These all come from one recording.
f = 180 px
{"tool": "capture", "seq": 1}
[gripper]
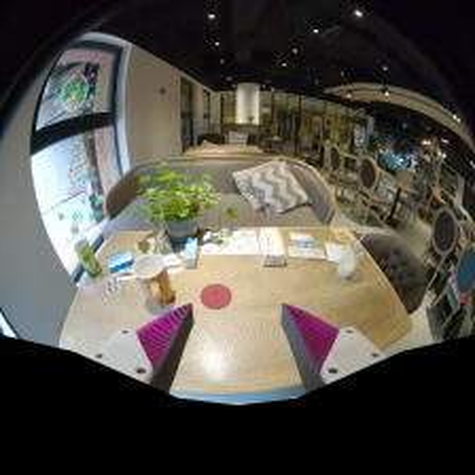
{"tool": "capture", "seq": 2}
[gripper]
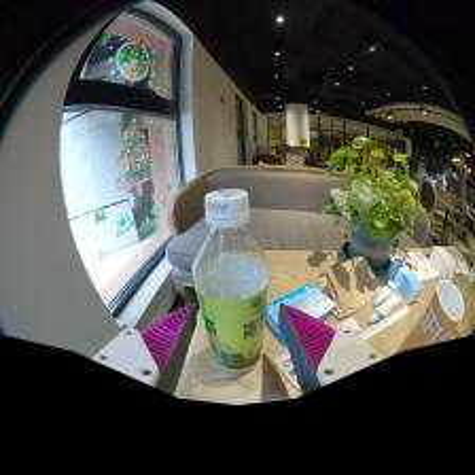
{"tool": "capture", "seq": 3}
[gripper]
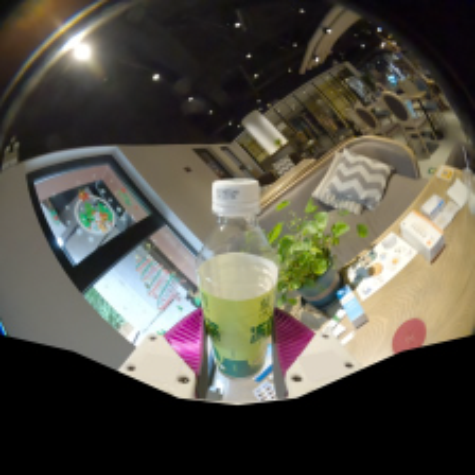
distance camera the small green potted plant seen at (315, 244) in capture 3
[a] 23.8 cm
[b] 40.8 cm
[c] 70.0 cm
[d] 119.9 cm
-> [b]
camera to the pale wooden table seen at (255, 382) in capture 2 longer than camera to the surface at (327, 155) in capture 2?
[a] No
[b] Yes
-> [a]
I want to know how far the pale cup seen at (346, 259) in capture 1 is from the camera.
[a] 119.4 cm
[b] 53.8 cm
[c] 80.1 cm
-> [b]
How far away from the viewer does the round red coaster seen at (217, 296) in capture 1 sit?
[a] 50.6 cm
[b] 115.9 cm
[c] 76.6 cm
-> [a]
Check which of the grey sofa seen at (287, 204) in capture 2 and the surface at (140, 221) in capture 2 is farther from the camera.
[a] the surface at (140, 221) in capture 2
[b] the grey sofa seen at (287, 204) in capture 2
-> [b]
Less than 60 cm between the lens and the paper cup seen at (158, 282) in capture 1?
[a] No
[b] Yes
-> [b]
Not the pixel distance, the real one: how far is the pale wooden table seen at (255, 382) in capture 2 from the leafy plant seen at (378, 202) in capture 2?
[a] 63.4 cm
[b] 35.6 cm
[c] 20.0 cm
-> [b]
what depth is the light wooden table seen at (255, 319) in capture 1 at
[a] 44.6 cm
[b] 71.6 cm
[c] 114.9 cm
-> [a]
